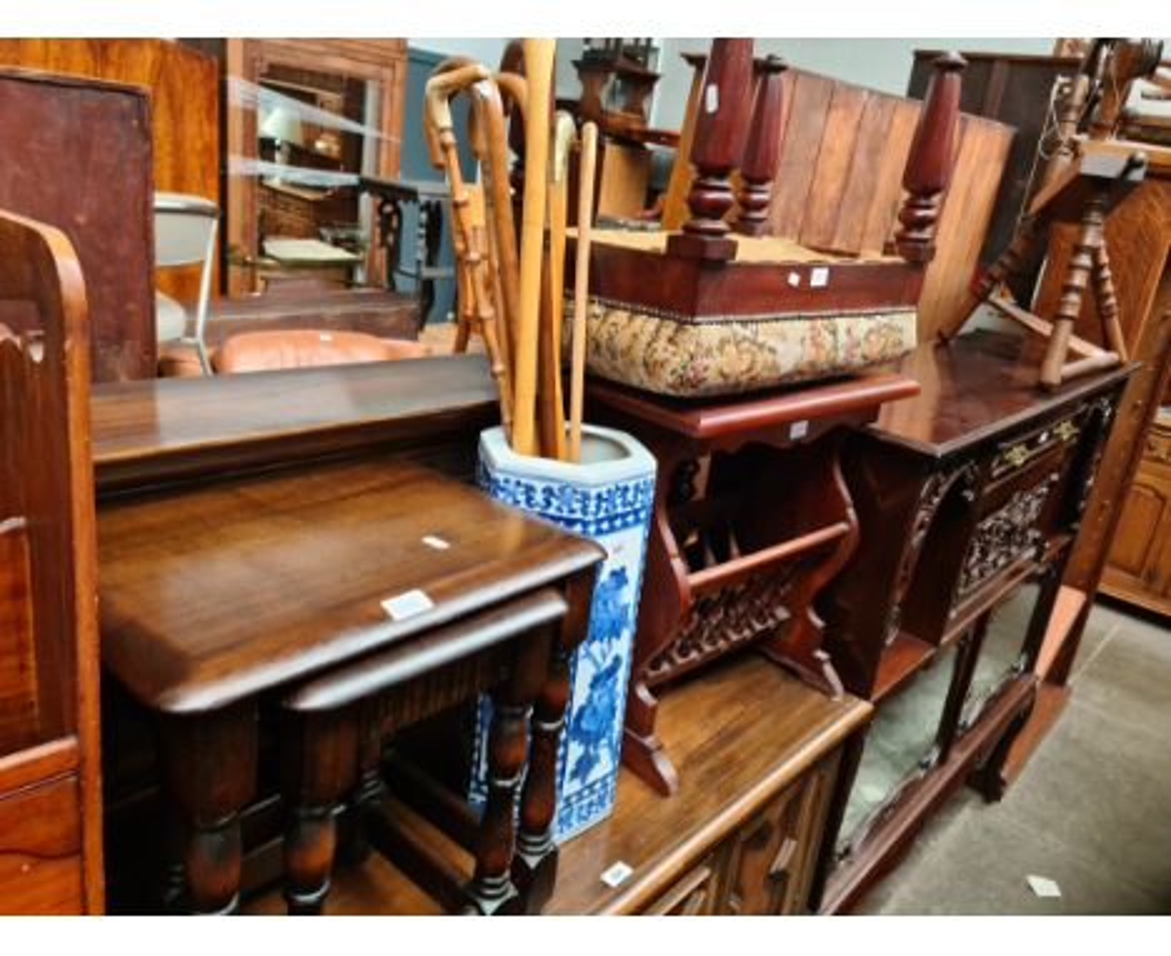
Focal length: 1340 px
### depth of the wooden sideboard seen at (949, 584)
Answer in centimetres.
about 205.7 centimetres

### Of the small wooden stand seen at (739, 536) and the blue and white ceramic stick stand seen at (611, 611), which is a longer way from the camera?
the small wooden stand

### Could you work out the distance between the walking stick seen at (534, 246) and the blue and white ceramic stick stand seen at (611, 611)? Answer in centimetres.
about 38.8 centimetres

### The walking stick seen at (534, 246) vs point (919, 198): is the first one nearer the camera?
yes

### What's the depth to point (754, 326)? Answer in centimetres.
about 141.0 centimetres

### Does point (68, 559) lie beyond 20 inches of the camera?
yes

